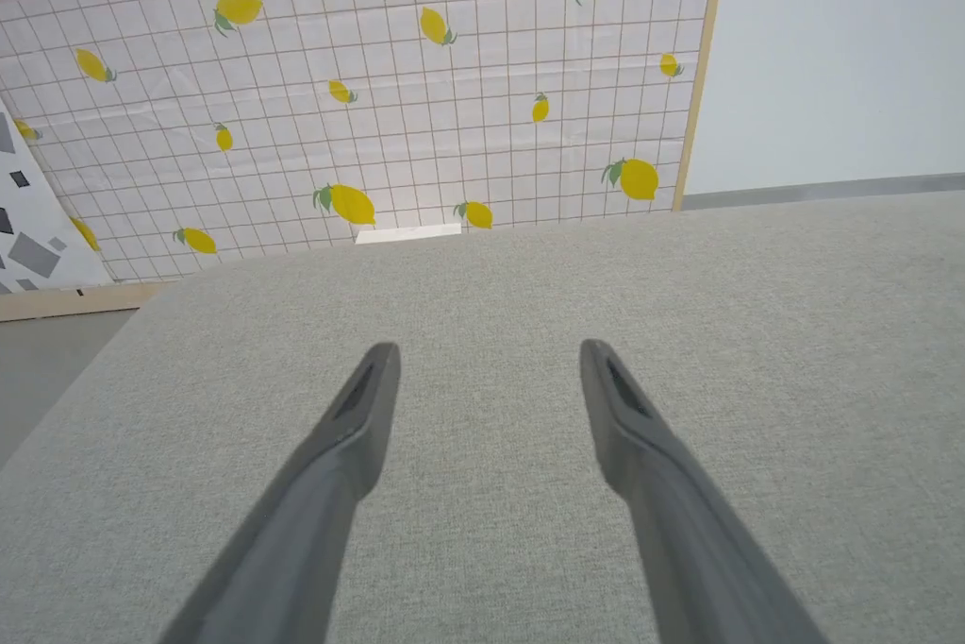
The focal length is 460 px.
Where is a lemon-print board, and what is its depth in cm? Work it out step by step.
Position in the image: (269, 126)
Edge pixels: (24, 140), (683, 140)
Size in the image = 683 - 24 = 659 px
True size ≈ 124.9 cm
Distance from the camera = focal length · true size / size in the image = 460 · 124.9 / 659 = 87.2 cm
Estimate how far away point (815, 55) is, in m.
0.980
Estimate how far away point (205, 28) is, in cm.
73.5
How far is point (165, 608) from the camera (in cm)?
20.0
